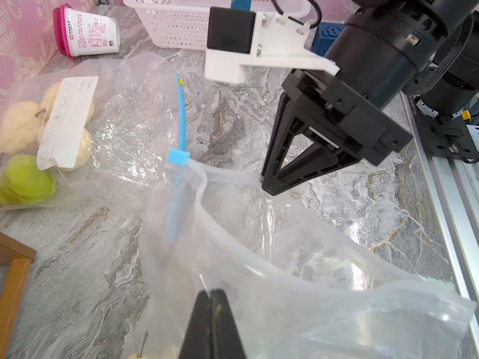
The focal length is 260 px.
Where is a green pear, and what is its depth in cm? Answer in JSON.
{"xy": [26, 185], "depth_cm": 33.4}
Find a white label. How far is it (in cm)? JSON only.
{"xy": [67, 119], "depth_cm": 33.3}
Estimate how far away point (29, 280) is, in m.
0.328
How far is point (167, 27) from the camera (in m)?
0.520
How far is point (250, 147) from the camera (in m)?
0.427
